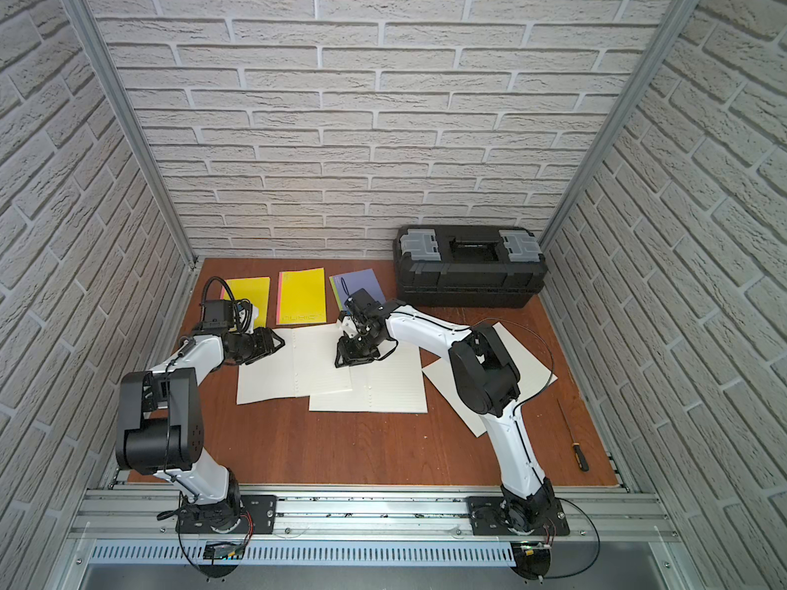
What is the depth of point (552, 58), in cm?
79.7
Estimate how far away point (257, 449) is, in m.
0.85
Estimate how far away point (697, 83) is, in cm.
69.0
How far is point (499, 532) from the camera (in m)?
0.73
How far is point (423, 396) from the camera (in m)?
0.92
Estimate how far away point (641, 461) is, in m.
0.82
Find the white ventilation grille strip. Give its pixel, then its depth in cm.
(176, 553), 71.3 cm
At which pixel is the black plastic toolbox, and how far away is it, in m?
(436, 266), 0.987 m
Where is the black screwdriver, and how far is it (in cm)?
(579, 455), 83.1 cm
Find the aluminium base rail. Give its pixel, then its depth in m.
(305, 515), 0.772 m
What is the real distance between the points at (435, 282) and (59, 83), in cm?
93.4
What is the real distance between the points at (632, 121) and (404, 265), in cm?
63.0
